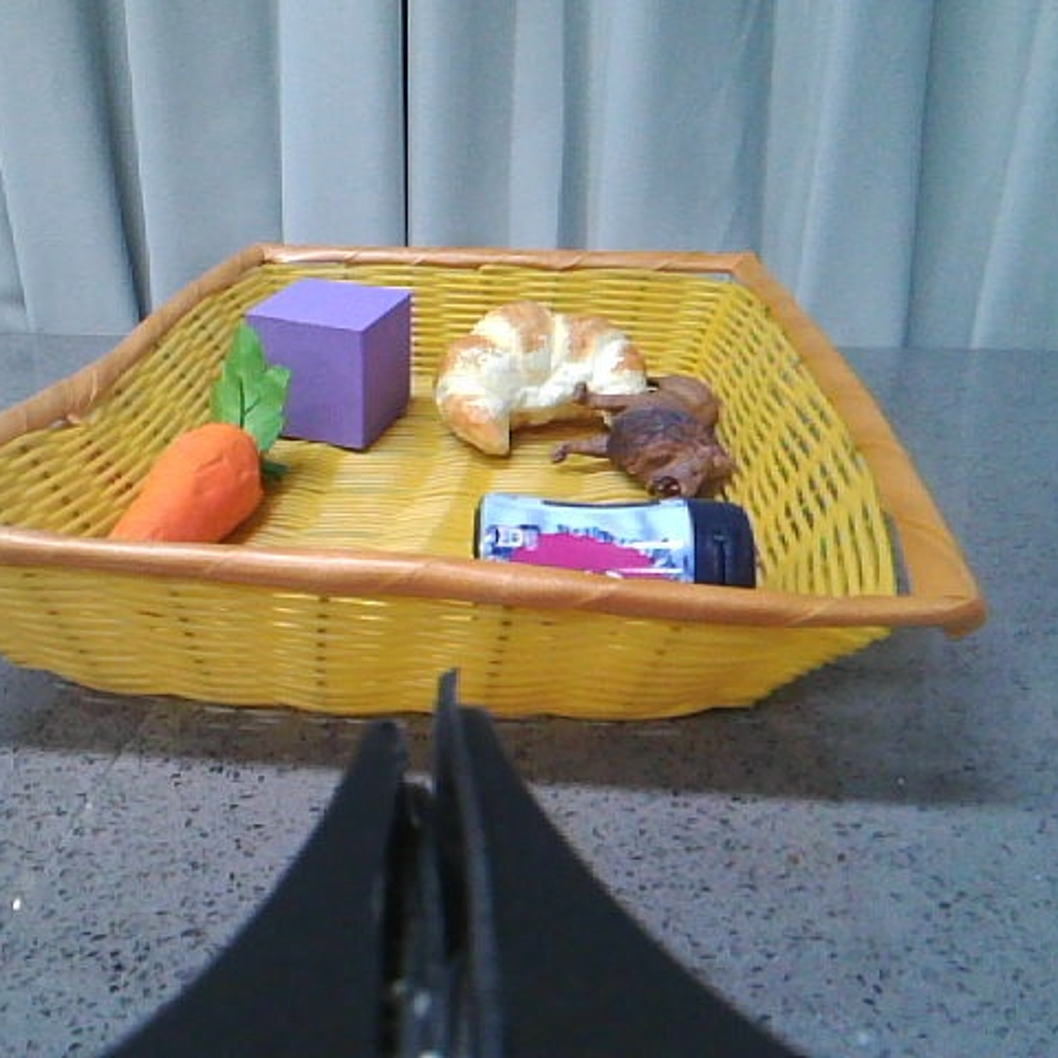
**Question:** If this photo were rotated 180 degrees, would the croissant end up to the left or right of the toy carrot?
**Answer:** Left

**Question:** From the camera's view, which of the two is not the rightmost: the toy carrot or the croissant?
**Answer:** The toy carrot

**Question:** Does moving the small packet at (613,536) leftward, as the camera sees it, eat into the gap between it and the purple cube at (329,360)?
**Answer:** Yes

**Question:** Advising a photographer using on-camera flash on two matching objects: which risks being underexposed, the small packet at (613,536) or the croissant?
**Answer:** The croissant

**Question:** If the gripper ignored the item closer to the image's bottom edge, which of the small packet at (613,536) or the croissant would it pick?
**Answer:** The croissant

